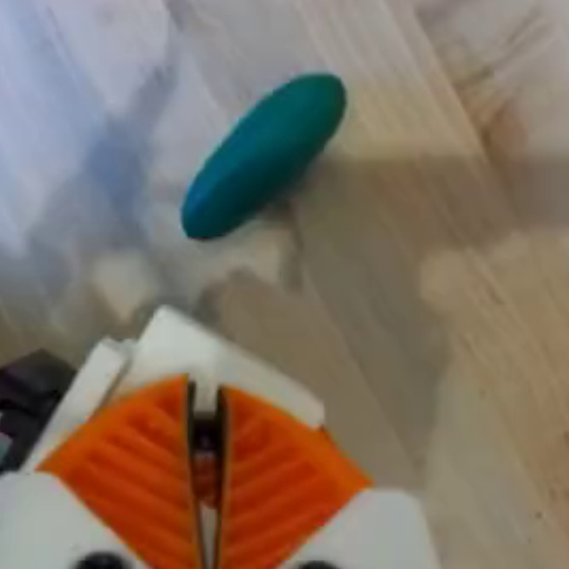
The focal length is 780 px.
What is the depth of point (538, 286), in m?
0.35
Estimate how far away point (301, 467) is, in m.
0.15
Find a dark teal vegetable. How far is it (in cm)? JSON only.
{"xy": [269, 148], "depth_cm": 32.3}
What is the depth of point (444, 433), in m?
0.37
